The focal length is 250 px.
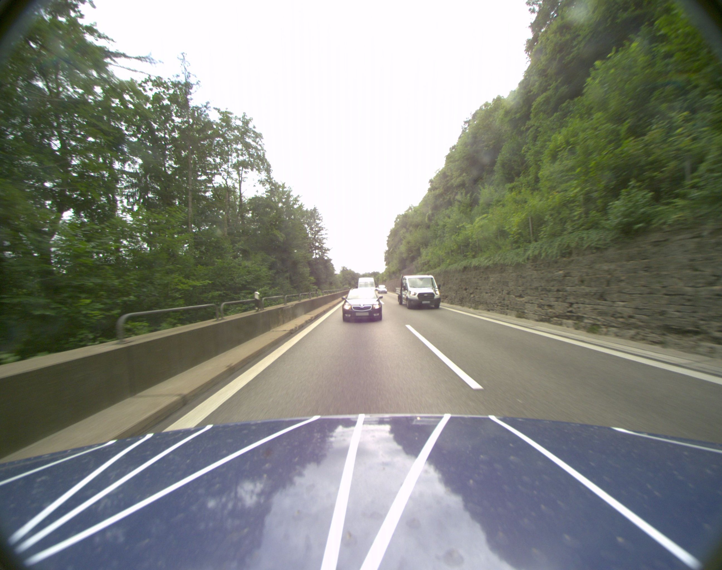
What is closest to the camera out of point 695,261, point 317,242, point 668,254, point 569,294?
point 695,261

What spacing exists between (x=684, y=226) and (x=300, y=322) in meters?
11.5

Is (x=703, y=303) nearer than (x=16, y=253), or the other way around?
(x=703, y=303)

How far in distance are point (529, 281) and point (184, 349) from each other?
11.2 m

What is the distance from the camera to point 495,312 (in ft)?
39.0

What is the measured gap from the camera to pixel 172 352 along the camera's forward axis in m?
4.19

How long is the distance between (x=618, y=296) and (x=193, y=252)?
20.5m

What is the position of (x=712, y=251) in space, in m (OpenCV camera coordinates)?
(6.62, -0.69, 4.79)

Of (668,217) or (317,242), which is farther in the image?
(317,242)

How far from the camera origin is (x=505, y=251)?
12184mm

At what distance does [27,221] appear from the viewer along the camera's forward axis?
250 inches

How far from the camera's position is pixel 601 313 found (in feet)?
21.9

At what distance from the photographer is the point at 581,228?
26.7 feet

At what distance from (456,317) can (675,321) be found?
7176mm

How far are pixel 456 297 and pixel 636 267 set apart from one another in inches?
442

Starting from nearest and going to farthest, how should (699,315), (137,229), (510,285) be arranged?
(699,315) → (137,229) → (510,285)

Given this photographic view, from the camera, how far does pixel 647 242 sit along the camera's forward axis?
600cm

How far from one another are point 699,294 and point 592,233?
3380 millimetres

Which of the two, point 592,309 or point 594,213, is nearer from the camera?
point 592,309

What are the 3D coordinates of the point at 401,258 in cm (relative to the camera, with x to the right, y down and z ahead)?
(817, -603, 5291)

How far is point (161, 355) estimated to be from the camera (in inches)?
156

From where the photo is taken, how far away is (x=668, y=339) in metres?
5.16

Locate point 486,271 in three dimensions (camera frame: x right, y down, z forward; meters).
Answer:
(6.78, -0.87, 13.84)
